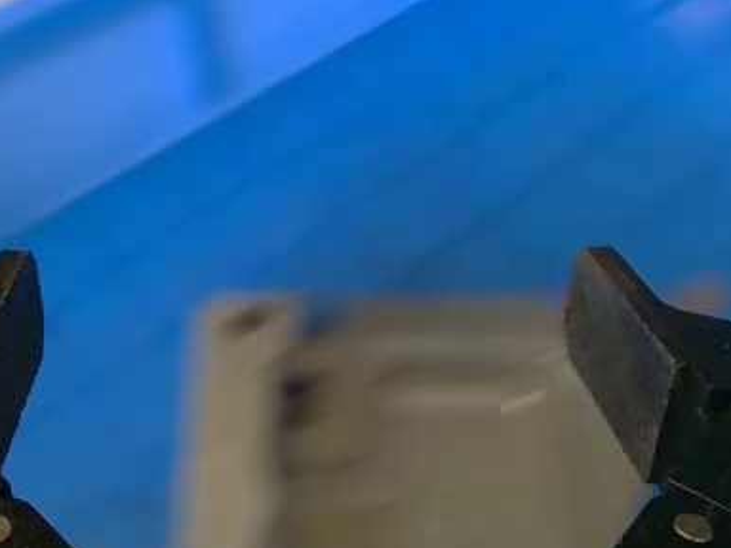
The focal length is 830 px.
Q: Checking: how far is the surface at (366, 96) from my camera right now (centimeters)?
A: 32.6 centimetres
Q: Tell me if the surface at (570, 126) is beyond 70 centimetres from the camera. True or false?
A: false
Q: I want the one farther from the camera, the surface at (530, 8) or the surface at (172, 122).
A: the surface at (530, 8)
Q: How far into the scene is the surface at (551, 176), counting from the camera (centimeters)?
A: 30.3 centimetres
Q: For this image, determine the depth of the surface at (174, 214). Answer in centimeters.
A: 29.3 centimetres
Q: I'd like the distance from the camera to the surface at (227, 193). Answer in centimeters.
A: 29.9 centimetres
